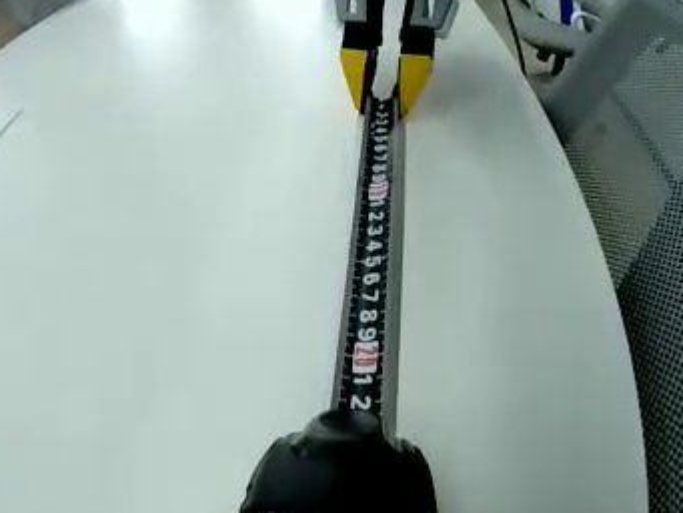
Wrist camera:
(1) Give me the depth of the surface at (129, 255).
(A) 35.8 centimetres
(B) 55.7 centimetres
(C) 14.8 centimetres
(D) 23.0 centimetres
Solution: (D) 23.0 centimetres
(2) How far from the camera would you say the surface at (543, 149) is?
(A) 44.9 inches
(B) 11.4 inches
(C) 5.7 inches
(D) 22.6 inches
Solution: (B) 11.4 inches
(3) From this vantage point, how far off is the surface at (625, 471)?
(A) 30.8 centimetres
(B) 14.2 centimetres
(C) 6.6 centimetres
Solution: (B) 14.2 centimetres
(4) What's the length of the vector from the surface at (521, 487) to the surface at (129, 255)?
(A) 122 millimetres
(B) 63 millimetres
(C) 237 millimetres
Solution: (C) 237 millimetres
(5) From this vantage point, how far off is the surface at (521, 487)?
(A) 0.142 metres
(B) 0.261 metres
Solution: (A) 0.142 metres
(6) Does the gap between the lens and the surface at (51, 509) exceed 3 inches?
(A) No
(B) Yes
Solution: (B) Yes
